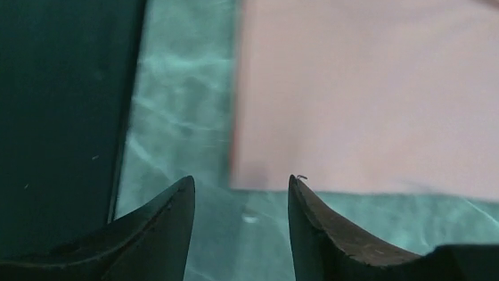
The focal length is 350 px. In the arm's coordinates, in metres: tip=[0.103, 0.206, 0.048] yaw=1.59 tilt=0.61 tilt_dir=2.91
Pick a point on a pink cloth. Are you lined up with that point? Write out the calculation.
Pink cloth: pixel (384, 72)
Spot straight below the gripper: (230, 156)
Offset right in the picture: about 0.084 m
Offset up in the picture: about 0.042 m
Picture right, in the arm's axes = (cos(yaw), sin(yaw)) = (cos(1.59), sin(1.59)) = (-0.019, 1.000)
Picture up, in the arm's axes = (-sin(yaw), cos(yaw)) = (-1.000, -0.019)
Move = offset right * picture right + offset up * picture up = 0.084 * (-0.019, 1.000) + 0.042 * (-1.000, -0.019) = (-0.044, 0.083) m
Goal = tip + move = (0.103, 0.206) + (-0.044, 0.083) = (0.059, 0.289) m
Length of the move = sqrt((-0.044)^2 + 0.083^2) = 0.094 m
Lined up (within 0.02 m)? 0.094 >= 0.02, so no
